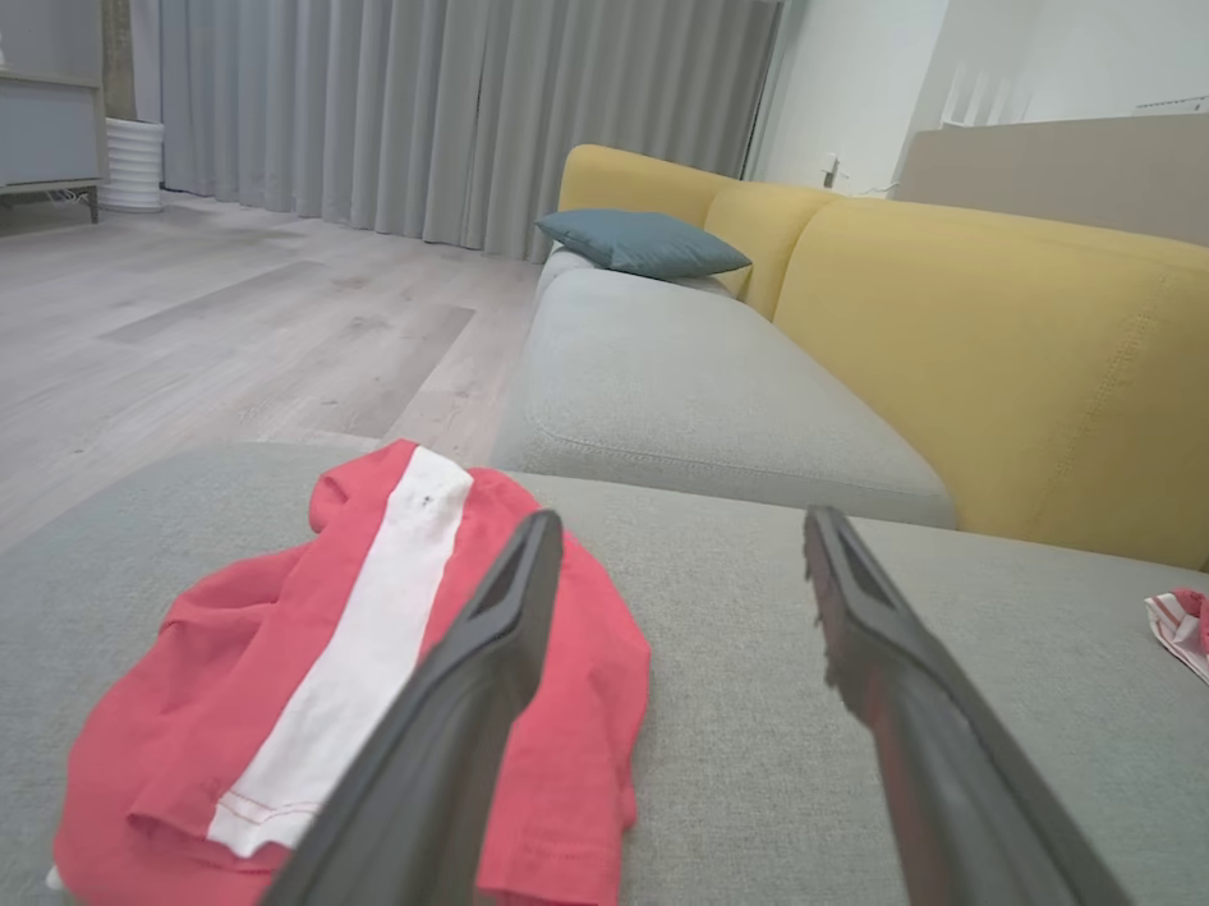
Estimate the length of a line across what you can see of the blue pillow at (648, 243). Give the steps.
Actual size ≈ 64.3 cm
Edges: (537, 221), (750, 264)
Size in pixels = √((750 - 537)² + (264 - 221)²) = 217 px
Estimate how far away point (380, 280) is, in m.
2.432
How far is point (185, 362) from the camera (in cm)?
138.0
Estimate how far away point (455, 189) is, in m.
3.394
